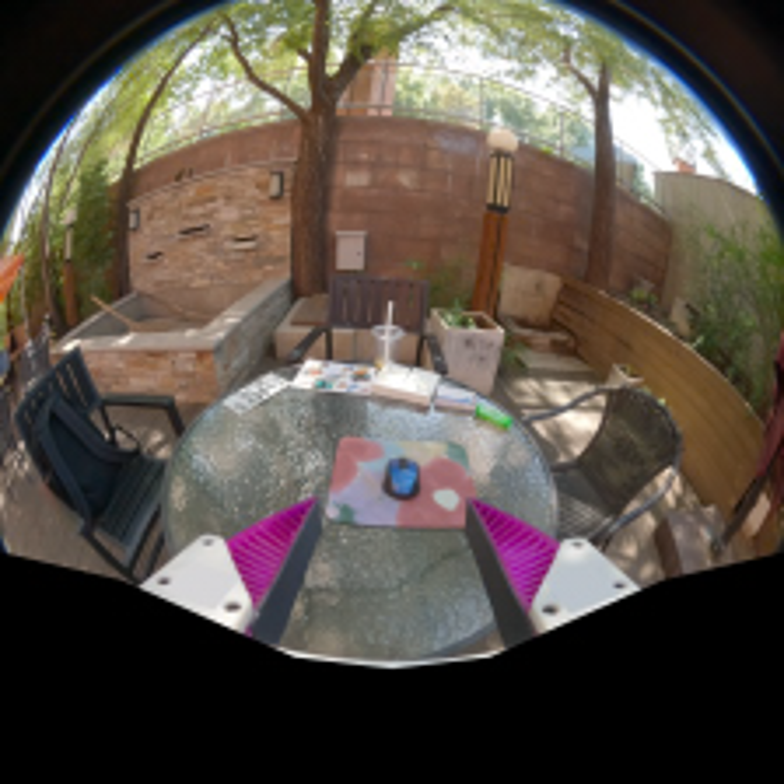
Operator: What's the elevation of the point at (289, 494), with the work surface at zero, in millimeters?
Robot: 0 mm
